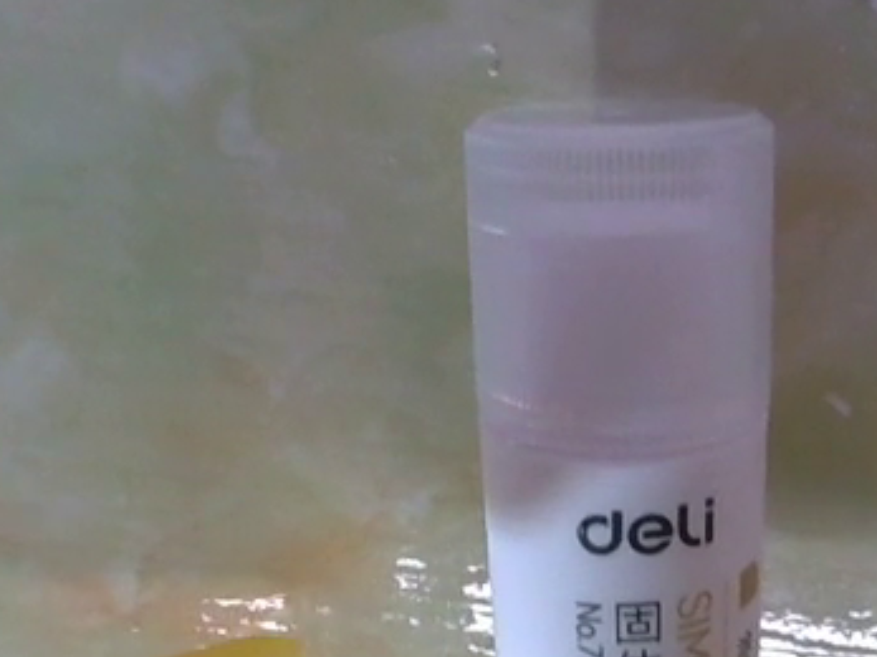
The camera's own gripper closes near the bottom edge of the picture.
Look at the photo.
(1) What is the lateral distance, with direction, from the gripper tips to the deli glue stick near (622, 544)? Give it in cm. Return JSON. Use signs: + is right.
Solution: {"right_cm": 0.2}
